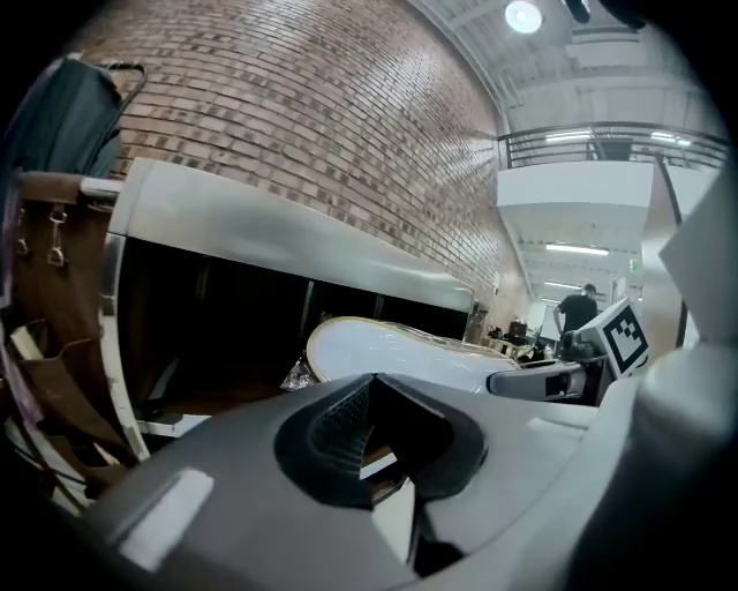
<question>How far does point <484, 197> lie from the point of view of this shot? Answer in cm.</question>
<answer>Roughly 175.3 cm.</answer>
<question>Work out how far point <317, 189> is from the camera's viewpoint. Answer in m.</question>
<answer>Roughly 0.668 m.</answer>
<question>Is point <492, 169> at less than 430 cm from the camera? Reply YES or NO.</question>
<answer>YES.</answer>
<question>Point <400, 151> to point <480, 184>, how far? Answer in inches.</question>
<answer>Roughly 54.2 in.</answer>
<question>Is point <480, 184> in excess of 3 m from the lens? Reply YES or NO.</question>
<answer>NO.</answer>
